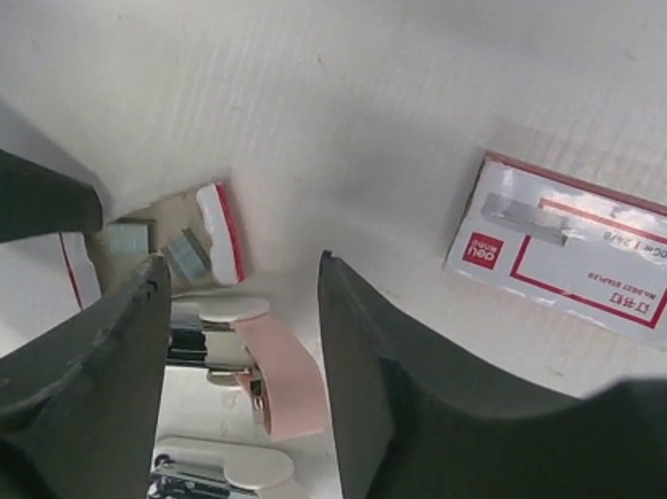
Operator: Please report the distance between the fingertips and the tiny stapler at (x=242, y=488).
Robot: 5.0 inches
